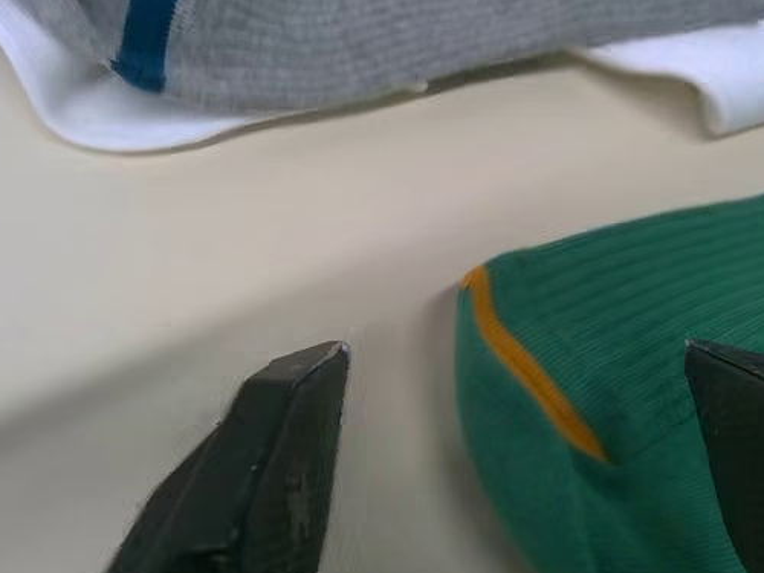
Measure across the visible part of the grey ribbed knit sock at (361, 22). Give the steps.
Real span ≈ 16.7 cm
Opposite edges: (42, 22), (737, 22)
Span in the image = 737 - 42 = 695 px
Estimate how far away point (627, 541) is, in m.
0.091
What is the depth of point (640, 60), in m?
0.158
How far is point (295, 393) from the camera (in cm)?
7.1
